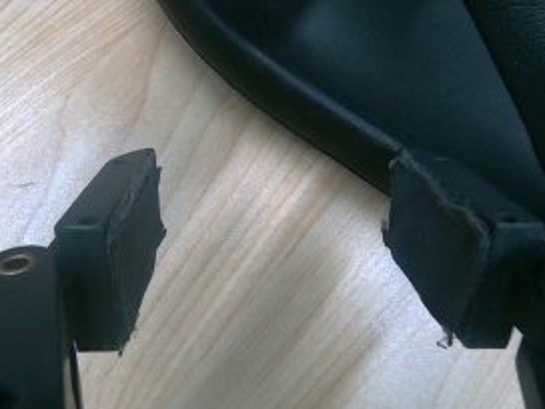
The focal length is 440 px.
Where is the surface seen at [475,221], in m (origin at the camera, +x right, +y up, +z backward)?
(0.034, -0.003, -0.076)

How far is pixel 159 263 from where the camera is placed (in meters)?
0.13

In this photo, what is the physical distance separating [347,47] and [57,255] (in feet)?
0.33

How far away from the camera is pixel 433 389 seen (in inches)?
4.90

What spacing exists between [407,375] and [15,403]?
0.344 feet

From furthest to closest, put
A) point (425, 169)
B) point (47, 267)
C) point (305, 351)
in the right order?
point (305, 351), point (425, 169), point (47, 267)

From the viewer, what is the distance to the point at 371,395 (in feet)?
0.40

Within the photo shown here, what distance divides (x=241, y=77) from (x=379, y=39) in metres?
0.04

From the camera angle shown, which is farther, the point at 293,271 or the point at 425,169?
the point at 293,271

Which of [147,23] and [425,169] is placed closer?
[425,169]

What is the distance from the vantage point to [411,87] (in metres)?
0.13

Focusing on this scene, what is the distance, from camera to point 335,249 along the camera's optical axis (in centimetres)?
13.0

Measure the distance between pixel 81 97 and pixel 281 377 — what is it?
0.10m

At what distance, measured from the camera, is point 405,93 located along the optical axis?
0.13m

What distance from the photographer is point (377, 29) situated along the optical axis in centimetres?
13.5

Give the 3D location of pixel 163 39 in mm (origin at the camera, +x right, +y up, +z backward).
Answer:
(-36, 55, -140)

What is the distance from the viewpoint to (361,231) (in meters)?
0.13

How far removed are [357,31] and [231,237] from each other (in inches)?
2.90

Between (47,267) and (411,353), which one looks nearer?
(47,267)

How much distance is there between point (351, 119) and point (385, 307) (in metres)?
0.06

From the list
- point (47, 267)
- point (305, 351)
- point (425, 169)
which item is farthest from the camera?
point (305, 351)

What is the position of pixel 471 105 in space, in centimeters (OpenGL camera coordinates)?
(5.9, 3.0, -13.1)

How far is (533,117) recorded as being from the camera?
0.10 metres
